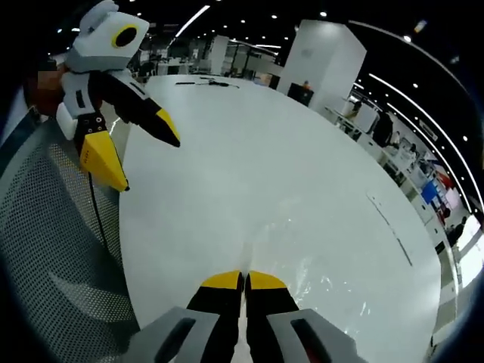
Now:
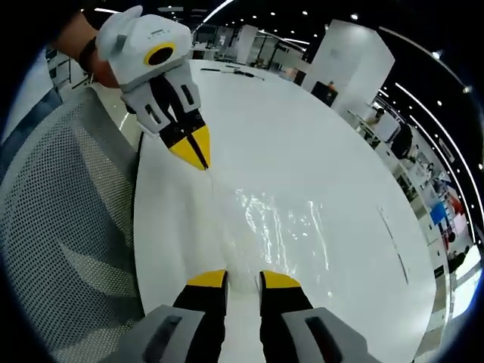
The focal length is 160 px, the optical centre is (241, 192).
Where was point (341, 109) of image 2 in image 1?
[318, 107]
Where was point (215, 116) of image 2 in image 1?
[191, 127]
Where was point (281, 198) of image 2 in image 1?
[269, 200]
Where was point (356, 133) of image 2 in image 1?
[336, 129]
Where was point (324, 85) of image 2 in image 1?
[298, 85]
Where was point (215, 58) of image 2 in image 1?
[189, 72]
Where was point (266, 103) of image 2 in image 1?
[243, 109]
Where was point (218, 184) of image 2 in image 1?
[202, 194]
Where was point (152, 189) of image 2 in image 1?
[135, 205]
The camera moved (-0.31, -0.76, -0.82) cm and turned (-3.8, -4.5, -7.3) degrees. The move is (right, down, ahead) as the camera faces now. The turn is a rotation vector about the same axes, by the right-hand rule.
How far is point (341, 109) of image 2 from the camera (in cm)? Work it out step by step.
Match in image 1: (318, 107)
Lens distortion: too large to triangulate
Depth by eye ≈ 166.6 cm
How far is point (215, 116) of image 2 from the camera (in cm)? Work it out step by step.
Match in image 1: (191, 127)
Lens distortion: too large to triangulate
Depth by eye ≈ 37.8 cm
